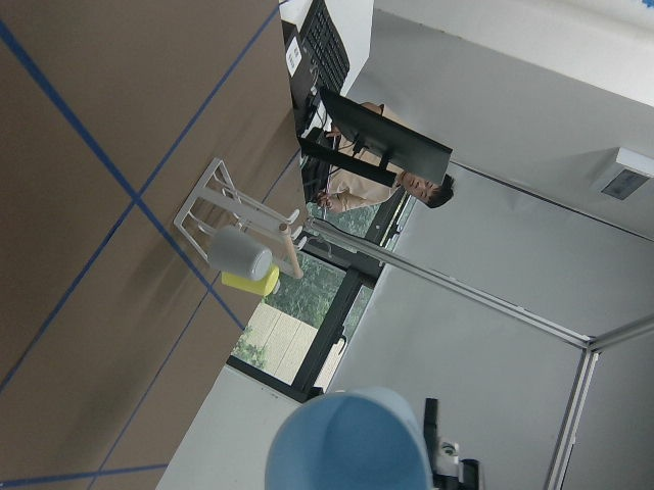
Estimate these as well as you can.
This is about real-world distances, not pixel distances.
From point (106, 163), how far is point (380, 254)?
approx. 0.982 m
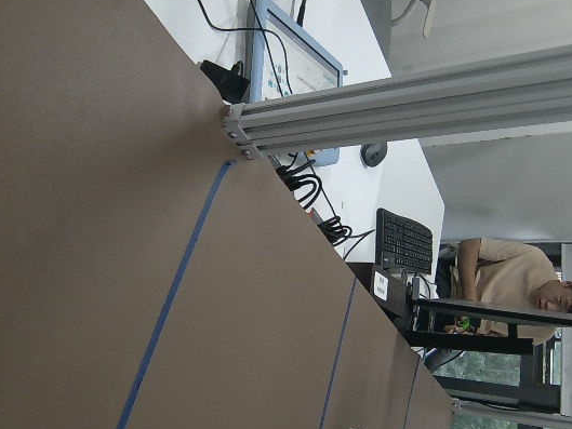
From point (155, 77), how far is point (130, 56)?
approx. 0.034 m
